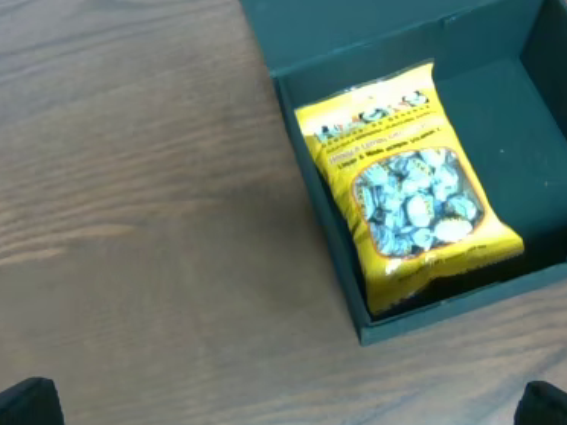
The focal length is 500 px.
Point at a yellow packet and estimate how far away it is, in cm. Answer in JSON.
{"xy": [429, 232], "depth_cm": 33.6}
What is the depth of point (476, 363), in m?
0.334
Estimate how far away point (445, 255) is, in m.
0.333
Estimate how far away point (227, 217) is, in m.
0.396
